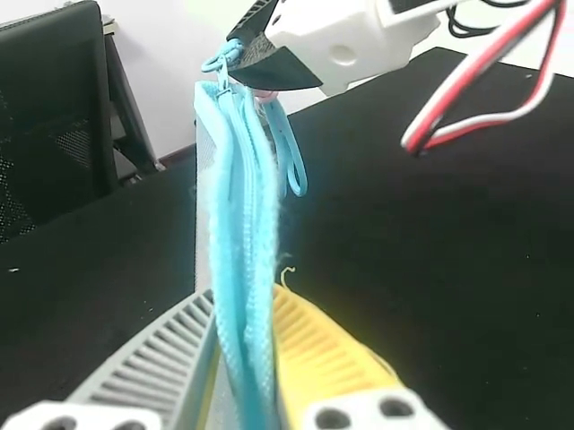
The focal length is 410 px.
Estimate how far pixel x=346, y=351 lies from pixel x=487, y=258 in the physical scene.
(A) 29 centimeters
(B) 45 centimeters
A
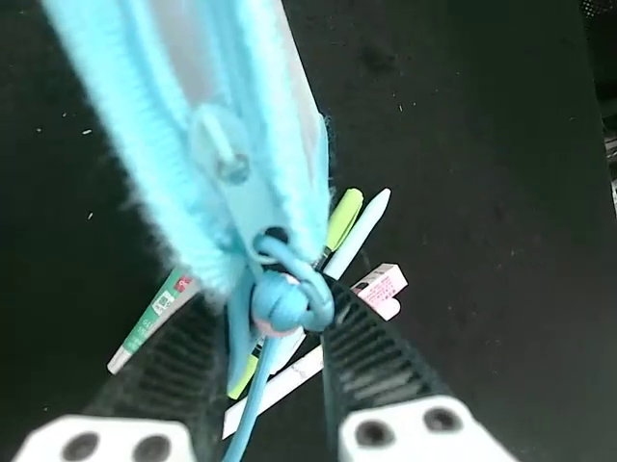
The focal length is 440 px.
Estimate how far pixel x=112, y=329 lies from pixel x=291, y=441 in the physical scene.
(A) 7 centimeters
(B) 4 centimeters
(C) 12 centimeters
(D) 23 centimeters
C
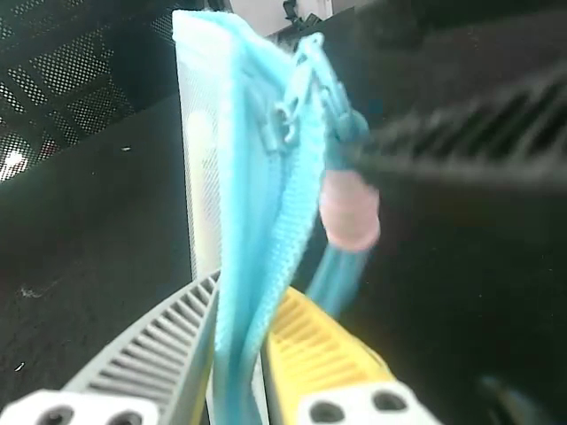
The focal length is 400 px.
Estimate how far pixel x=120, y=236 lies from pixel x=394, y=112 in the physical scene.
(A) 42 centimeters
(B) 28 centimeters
B
